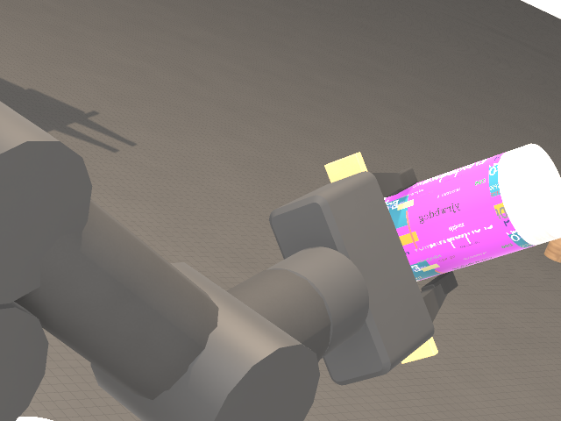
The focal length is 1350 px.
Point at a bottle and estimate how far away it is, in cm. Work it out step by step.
Position in the image: (479, 211)
Edges: (465, 167), (496, 257)
Apparent size = √((496 − 465)² + (257 − 167)²) = 95 px
Physical size ≈ 5.4 cm
Depth = focal length × physical size ÷ apparent size = 1350 × 5.4 ÷ 95 = 76.7 cm
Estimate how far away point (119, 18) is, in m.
2.06
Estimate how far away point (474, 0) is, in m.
4.00
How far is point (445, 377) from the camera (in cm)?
117.1
